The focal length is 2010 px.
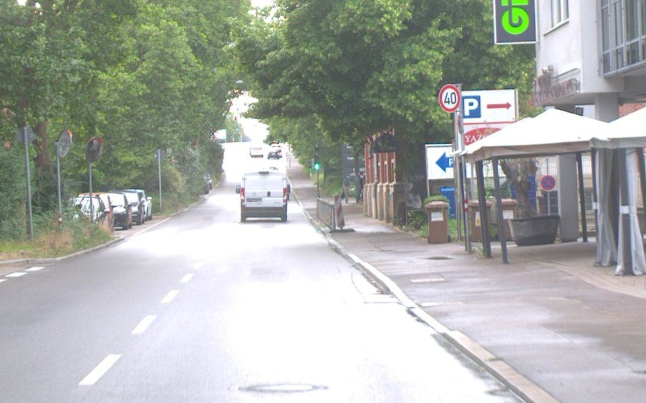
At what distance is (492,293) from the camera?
27.3m

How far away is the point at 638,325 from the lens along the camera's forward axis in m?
19.9

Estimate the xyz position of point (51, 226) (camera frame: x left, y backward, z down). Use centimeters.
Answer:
(646, -4782, 61)

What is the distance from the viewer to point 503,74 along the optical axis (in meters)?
61.3

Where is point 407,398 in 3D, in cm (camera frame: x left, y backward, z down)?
(-61, -1444, 141)

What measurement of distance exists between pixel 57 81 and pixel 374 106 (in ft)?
36.2

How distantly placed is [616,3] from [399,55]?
74.3 ft

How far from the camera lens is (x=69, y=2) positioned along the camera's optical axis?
56.4 metres

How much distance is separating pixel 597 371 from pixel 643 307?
776 cm

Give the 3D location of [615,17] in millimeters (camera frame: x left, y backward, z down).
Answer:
(-5682, -39221, -3559)

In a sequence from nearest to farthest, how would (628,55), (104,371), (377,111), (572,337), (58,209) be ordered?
(104,371) → (572,337) → (628,55) → (58,209) → (377,111)

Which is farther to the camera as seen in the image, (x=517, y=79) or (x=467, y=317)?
(x=517, y=79)

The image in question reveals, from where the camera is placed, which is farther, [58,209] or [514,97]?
[58,209]

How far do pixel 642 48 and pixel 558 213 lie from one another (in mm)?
9278

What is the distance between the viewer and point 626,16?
37.7m

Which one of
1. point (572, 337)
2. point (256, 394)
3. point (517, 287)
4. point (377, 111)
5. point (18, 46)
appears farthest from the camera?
point (377, 111)

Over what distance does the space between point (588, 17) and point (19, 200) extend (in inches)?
595

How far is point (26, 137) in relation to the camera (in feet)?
166

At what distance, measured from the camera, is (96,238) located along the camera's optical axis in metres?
53.1

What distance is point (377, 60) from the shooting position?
62.3 meters

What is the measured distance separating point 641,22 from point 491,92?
1594cm

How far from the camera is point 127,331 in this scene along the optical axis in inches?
837

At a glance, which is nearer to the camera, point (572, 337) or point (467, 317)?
point (572, 337)
